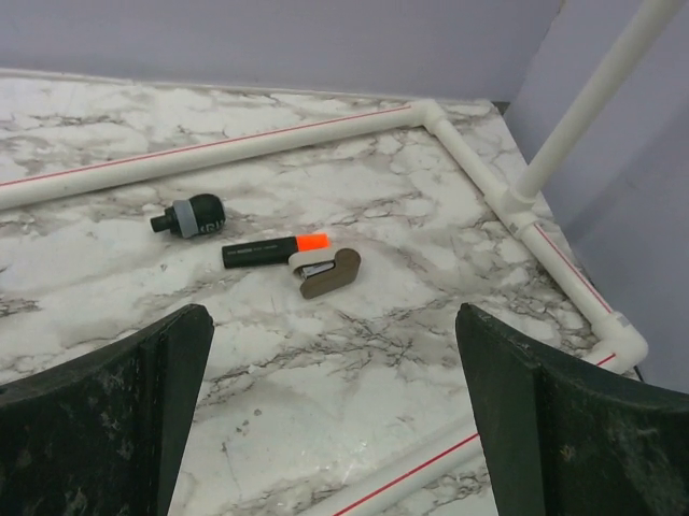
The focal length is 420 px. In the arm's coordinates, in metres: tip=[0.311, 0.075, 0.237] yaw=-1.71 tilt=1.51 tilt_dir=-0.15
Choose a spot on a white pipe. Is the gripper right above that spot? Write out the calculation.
White pipe: pixel (626, 47)
Spot straight below the gripper: (296, 455)
Offset right in the image ≈ 0.227 m
Offset up in the image ≈ 0.254 m
Image right, in the arm's axes = (cos(yaw), sin(yaw)) = (cos(-1.71), sin(-1.71)) = (-0.139, -0.990)
Image up, in the arm's axes = (-sin(yaw), cos(yaw)) = (0.990, -0.139)
Move = offset right × image right + offset up × image up = 0.227 × (-0.139, -0.990) + 0.254 × (0.990, -0.139) = (0.220, -0.260) m
Target = tip + move = (0.311, 0.075) + (0.220, -0.260) = (0.531, -0.185) m
Distance to move = √(0.220² + (-0.260)²) = 0.341 m
Lined up (within 0.02 m)? 0.341 ≥ 0.02, so no
